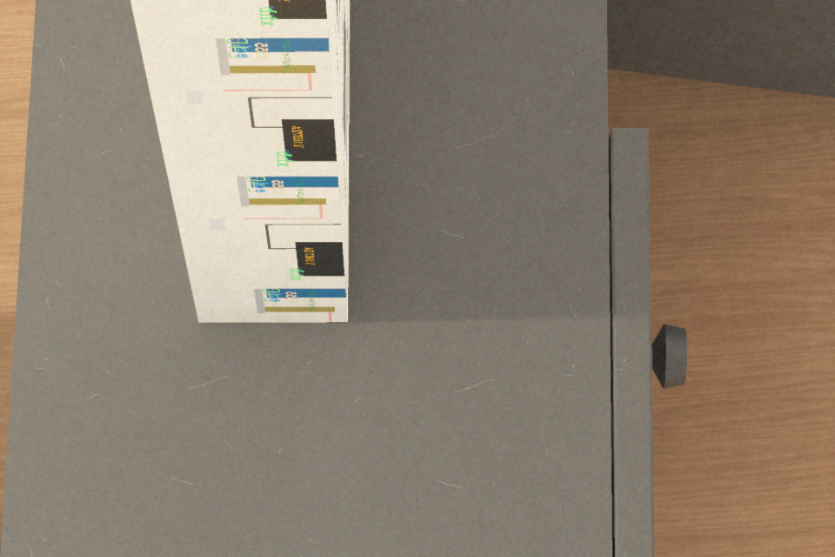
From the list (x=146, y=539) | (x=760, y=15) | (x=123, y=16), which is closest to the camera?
(x=146, y=539)

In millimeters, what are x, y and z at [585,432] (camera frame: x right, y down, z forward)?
(60, 55, 1054)

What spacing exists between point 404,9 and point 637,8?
1.083 ft

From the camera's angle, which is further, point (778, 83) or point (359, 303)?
point (778, 83)

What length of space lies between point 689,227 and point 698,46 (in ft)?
0.295

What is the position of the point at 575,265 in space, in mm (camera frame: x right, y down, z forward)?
(58, -5, 1077)

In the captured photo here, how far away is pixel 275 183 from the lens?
0.942 m

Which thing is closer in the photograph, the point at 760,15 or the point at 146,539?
the point at 146,539

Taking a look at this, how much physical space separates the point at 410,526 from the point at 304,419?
54mm

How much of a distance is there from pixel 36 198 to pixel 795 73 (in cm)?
50.7

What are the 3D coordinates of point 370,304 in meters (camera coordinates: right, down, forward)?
(-0.017, 0.009, 1.071)

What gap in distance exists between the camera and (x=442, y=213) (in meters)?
1.084

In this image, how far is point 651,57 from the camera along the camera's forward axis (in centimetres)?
147.1

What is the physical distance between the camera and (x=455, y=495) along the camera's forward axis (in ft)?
3.433

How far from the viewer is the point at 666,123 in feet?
4.869

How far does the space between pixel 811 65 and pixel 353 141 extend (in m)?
0.425

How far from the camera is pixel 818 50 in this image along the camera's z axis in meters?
1.438

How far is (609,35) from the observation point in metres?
1.455

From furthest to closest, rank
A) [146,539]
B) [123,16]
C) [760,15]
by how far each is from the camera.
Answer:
[760,15]
[123,16]
[146,539]

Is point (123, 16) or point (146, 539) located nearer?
point (146, 539)

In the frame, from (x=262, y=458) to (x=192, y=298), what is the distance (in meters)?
0.066

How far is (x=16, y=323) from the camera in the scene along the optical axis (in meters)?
1.069

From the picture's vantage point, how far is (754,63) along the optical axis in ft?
4.796
